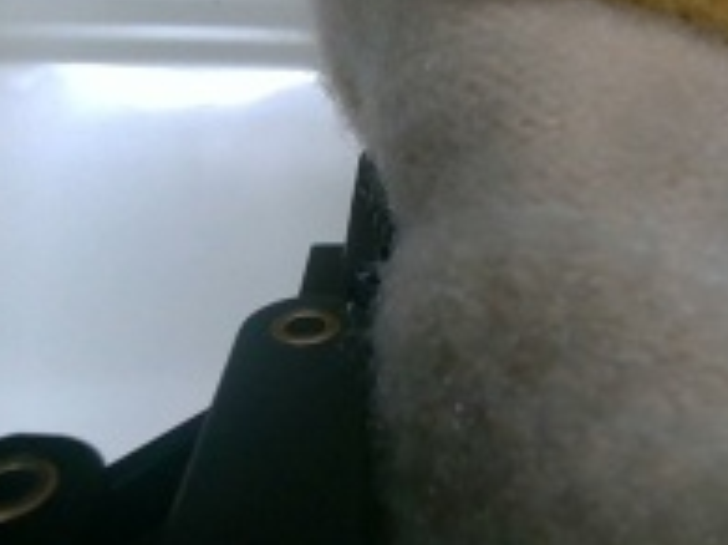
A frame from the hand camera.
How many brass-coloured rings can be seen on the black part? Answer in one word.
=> Two
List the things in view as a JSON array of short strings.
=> ["fuzzy greyish-beige object", "black gripper part with metal rings", "white surface"]
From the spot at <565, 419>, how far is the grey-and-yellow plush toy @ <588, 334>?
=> 7 mm
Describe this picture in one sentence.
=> A blurry close-up shows a fuzzy greyish-beige object pressed against a black gripper part, with a shiny white surface behind.
